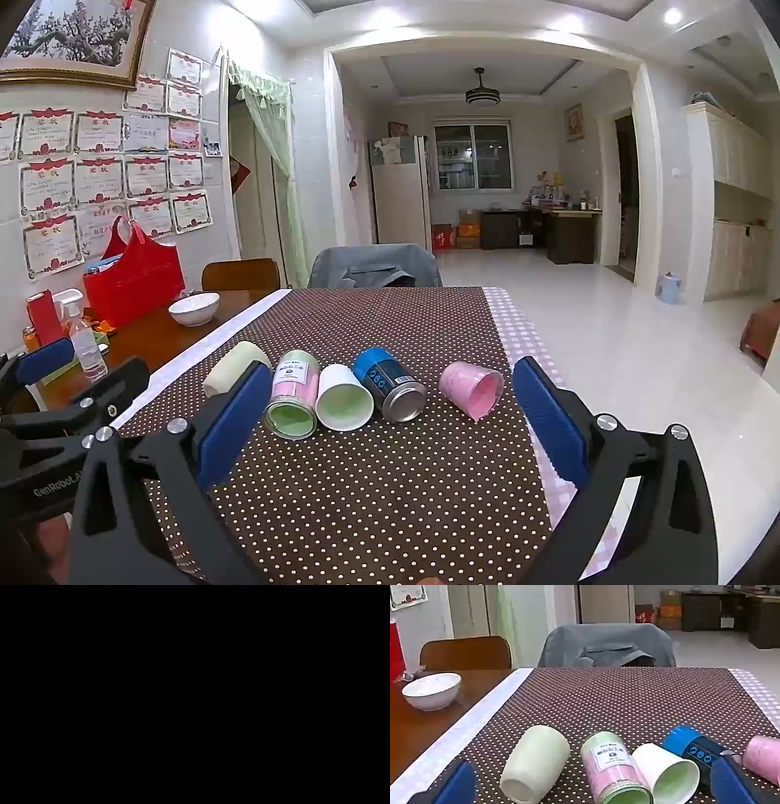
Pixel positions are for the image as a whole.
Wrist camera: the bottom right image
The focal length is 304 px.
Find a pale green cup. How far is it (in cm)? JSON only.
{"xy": [535, 765], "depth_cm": 37.7}
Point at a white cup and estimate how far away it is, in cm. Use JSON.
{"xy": [666, 775], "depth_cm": 37.3}
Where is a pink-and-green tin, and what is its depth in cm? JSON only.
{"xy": [615, 780], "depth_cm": 33.9}
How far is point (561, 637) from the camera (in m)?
1.21
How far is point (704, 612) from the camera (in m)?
4.56
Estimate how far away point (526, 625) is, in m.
2.59
